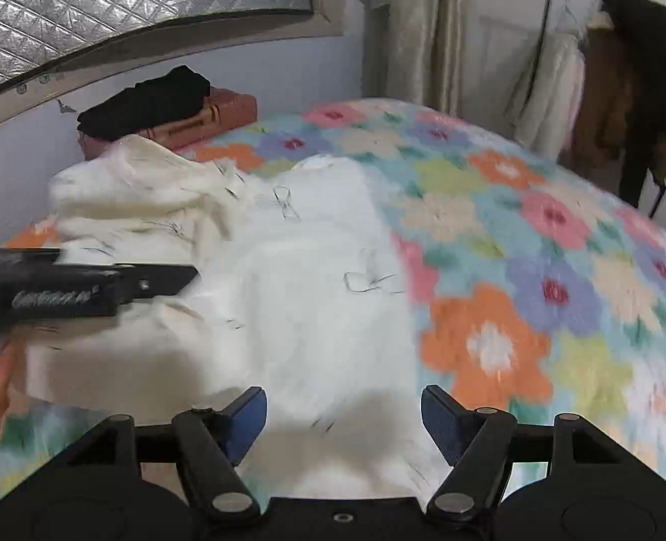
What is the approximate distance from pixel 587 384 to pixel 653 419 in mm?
108

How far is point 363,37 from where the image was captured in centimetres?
134.7

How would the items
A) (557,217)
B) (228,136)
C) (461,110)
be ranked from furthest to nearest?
(461,110)
(228,136)
(557,217)

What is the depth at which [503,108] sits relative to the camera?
1.34 metres

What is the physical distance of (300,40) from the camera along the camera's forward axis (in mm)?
1183

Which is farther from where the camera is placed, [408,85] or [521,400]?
[408,85]

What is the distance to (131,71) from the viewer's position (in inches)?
33.46

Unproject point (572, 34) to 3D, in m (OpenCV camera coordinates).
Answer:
(0.670, -0.705, 0.759)

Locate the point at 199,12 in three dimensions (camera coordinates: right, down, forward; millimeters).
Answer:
(-355, -699, 787)

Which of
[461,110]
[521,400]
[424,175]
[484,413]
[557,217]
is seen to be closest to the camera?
[484,413]

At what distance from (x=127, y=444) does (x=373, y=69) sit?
1650 mm

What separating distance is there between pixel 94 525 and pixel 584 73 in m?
1.22

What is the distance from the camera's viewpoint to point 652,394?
318 millimetres

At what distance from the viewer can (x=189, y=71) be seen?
2.825ft

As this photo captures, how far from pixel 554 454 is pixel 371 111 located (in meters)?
0.98

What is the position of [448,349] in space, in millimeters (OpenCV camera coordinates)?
(121, 81, 376)

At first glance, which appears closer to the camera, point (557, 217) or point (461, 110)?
point (557, 217)

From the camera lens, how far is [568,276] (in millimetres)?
471

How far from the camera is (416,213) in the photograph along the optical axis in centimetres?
57.5

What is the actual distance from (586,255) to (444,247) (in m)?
0.26

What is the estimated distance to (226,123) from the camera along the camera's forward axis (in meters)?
0.87

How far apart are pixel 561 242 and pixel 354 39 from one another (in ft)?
4.04
